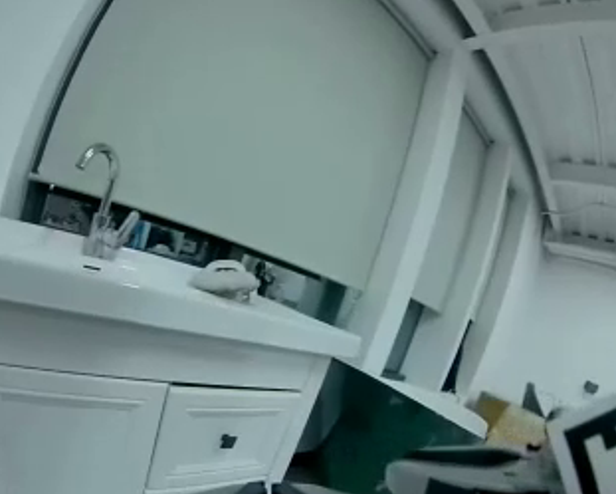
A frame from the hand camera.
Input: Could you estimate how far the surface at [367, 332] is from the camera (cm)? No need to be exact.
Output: 160 cm.
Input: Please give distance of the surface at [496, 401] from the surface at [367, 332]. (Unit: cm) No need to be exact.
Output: 212 cm.
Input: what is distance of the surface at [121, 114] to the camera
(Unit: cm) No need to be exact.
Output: 91 cm.
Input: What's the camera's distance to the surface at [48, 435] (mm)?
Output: 278 mm.
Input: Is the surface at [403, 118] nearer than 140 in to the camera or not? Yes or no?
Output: Yes.
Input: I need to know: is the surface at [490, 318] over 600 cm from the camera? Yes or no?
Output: No.
